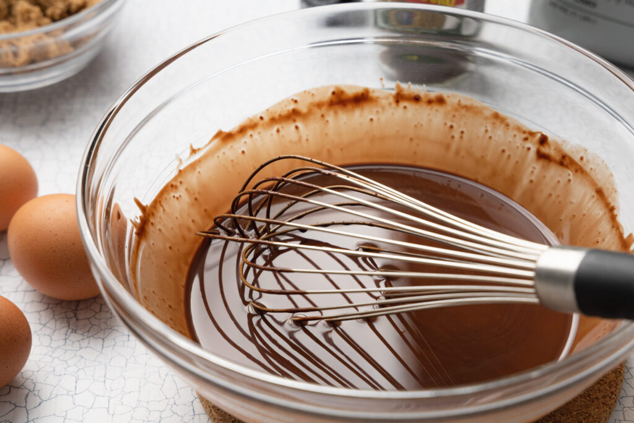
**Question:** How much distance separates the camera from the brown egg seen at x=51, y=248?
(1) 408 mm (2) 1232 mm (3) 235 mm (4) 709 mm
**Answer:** (1)

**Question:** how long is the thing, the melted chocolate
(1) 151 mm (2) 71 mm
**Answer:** (1)

